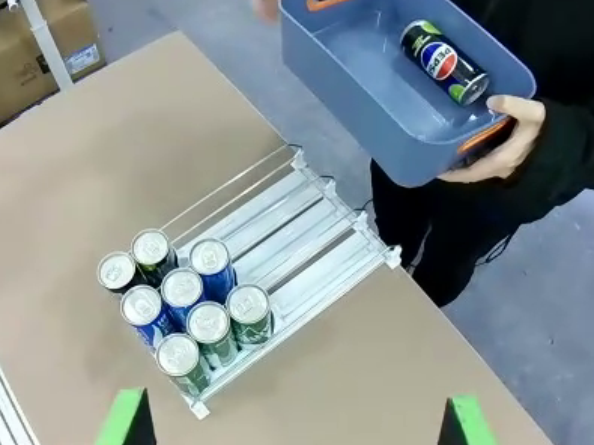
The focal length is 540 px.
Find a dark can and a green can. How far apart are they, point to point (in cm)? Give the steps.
Dark can: at (427, 47), depth: about 60.7 cm
Green can: at (209, 328), depth: about 62.8 cm
Gap in the image plane: about 42.7 cm
Depth gap = 62.8 - 60.7 = 2.1 cm
Distance = sqrt(gap in the image plane^2 + depth gap^2) = sqrt(42.7^2 + 2.1^2) = 42.8 cm
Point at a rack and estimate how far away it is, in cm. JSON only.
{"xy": [293, 238], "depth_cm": 83.1}
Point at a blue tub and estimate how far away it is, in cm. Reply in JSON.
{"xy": [343, 27], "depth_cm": 67.1}
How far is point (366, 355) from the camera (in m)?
0.755
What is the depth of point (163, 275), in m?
0.721
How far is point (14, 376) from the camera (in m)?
0.740
